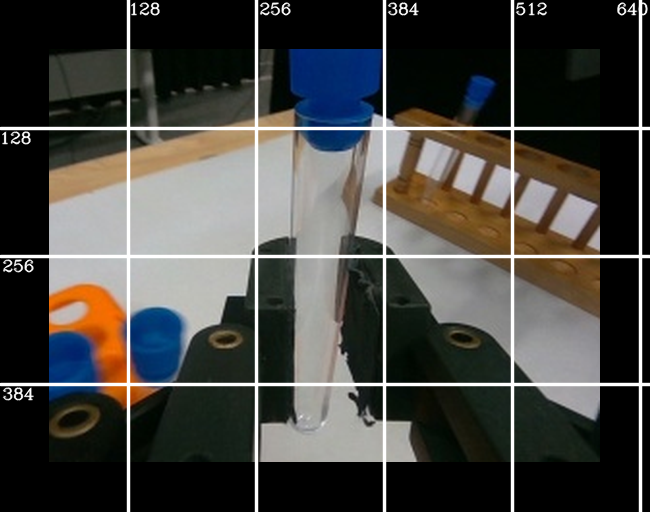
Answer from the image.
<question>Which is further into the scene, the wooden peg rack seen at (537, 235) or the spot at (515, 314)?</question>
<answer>wooden peg rack seen at (537, 235)</answer>
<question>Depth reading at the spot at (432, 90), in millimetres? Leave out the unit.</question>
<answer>1108</answer>
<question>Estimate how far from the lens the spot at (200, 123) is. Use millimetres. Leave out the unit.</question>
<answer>1951</answer>
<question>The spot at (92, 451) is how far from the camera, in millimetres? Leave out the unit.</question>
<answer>50</answer>
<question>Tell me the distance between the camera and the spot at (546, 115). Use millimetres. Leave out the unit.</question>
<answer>924</answer>
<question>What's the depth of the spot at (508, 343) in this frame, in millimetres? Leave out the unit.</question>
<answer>291</answer>
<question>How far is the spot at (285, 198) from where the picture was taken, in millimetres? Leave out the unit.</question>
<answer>393</answer>
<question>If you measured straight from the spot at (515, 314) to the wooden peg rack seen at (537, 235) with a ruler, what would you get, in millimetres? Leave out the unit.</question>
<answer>97</answer>
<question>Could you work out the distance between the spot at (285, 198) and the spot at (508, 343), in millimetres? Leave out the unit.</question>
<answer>218</answer>
